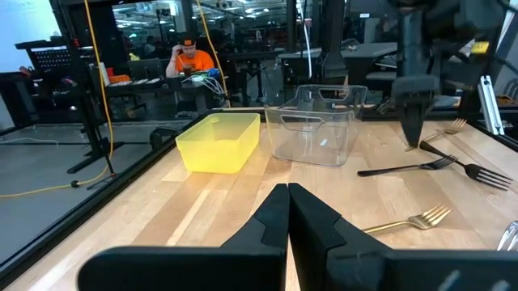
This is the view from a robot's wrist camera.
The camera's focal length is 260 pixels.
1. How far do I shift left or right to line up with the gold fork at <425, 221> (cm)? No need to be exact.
20 cm to the right
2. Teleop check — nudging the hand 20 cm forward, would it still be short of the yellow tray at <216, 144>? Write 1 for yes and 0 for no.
1
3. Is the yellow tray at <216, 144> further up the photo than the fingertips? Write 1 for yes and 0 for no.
1
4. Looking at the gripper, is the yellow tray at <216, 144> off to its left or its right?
left
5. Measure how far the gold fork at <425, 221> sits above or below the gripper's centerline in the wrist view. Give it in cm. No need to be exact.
15 cm down
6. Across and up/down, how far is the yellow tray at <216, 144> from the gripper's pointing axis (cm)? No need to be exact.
9 cm to the left, 10 cm down
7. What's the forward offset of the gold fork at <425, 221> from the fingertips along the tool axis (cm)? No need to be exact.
18 cm
